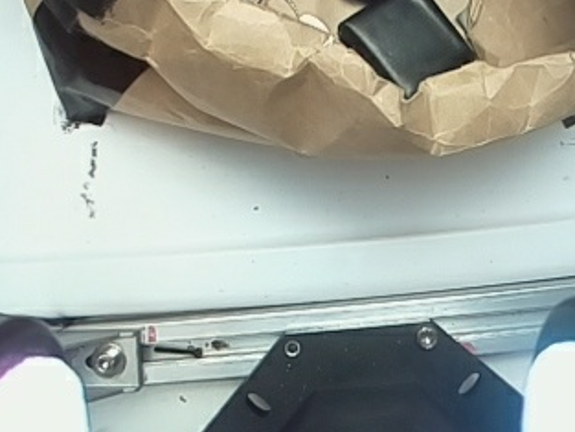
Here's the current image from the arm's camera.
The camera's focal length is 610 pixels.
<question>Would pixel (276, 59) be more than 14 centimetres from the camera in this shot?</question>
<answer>Yes</answer>
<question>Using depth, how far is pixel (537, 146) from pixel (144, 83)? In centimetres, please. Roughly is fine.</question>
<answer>Approx. 19 centimetres</answer>
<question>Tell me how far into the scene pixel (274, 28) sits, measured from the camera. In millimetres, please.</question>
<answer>Approx. 181 millimetres</answer>
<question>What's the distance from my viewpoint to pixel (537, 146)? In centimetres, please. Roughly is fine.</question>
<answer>Approx. 29 centimetres</answer>
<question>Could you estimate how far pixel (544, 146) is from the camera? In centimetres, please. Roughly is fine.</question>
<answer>Approx. 29 centimetres</answer>
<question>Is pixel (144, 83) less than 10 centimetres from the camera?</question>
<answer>No</answer>
